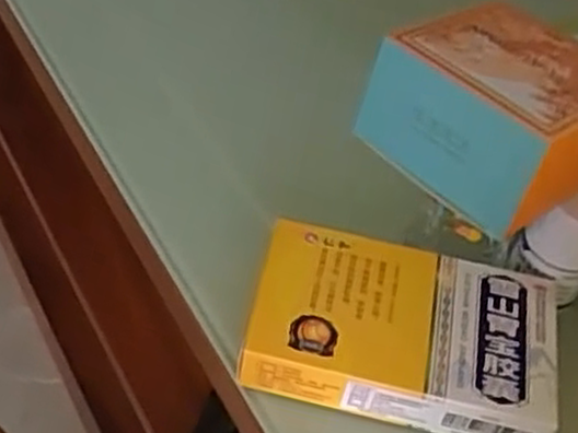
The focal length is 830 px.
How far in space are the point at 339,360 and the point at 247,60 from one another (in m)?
1.256

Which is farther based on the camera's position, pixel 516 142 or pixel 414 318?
pixel 414 318

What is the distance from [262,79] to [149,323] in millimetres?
990

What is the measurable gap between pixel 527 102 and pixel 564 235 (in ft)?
0.267

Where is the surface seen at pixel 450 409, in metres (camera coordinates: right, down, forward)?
(0.068, 0.082, 0.350)

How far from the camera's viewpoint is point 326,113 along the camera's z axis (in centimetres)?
153.4

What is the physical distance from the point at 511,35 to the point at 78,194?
1.452ft

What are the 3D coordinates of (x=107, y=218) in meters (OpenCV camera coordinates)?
(-0.150, 0.001, 0.679)

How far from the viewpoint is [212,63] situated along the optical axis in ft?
5.331

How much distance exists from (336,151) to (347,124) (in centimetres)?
9.7

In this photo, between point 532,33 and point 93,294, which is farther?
point 93,294

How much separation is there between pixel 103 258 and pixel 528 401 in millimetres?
422

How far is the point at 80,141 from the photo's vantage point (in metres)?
0.491

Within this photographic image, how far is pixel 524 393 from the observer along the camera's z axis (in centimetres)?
35.2

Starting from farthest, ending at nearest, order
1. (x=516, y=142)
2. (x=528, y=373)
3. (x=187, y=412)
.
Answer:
(x=187, y=412), (x=528, y=373), (x=516, y=142)

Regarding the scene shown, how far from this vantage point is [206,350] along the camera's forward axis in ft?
1.323

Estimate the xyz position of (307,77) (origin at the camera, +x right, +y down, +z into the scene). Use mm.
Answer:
(31, -247, 1496)

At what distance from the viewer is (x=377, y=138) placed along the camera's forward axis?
1.230 feet

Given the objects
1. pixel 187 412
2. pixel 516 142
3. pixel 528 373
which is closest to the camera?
pixel 516 142

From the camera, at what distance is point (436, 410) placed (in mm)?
353

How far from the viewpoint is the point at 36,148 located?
753mm

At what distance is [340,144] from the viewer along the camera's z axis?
1591 mm
